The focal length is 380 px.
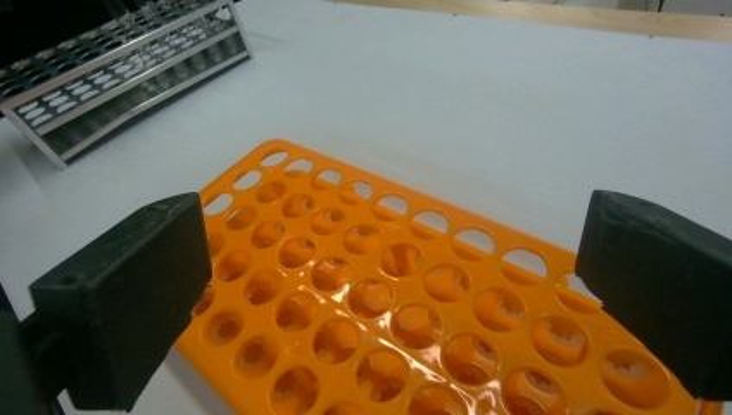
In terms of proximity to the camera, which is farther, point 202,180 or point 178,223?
point 202,180

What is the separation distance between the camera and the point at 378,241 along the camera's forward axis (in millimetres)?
177

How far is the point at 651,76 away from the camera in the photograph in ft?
0.977

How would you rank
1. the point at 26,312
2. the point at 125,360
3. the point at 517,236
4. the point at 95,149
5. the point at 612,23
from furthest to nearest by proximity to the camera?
1. the point at 612,23
2. the point at 95,149
3. the point at 26,312
4. the point at 517,236
5. the point at 125,360

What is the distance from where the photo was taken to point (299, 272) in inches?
6.66

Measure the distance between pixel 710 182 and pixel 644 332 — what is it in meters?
0.214

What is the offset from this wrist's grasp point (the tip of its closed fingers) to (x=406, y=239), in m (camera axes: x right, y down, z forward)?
(0.010, 0.008, 0.059)

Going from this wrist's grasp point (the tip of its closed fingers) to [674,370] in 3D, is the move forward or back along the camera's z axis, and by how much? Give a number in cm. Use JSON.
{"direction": "back", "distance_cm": 4.4}

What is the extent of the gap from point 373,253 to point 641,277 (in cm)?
11.0

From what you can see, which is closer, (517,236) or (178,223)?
(178,223)

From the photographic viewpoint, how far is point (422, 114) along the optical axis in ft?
1.054

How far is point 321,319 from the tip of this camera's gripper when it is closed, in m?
0.061

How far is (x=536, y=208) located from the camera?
23.1 cm

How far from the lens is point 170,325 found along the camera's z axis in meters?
0.072

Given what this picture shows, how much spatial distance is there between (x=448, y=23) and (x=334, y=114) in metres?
0.200

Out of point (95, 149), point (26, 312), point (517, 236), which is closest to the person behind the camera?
point (517, 236)

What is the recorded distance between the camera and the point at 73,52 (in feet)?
1.235

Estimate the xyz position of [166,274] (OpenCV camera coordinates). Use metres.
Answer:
(-0.038, 0.013, 0.071)

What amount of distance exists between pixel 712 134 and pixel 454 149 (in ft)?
0.543

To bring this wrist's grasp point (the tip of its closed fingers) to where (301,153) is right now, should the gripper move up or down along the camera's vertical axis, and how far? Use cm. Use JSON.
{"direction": "up", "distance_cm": 4.0}

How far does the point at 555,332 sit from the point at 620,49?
31.6 centimetres

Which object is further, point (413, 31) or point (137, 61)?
point (413, 31)

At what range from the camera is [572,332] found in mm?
134

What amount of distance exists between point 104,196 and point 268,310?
255 mm

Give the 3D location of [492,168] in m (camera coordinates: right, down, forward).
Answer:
(0.089, -0.027, 0.262)

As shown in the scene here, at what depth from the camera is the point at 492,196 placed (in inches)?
9.62

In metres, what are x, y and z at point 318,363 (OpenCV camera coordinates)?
(-0.017, 0.059, 0.140)
